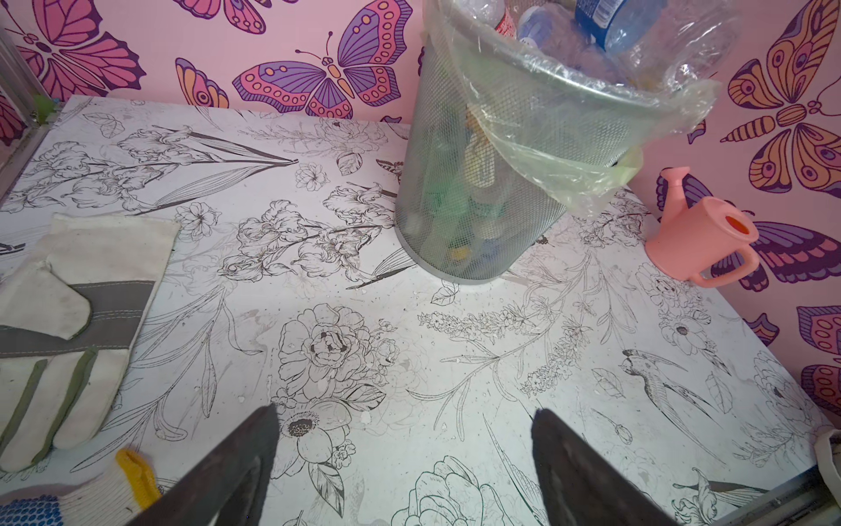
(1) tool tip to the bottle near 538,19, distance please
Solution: 0.395 meters
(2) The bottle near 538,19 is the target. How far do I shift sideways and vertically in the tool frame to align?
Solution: 0.144 meters right, 0.160 meters up
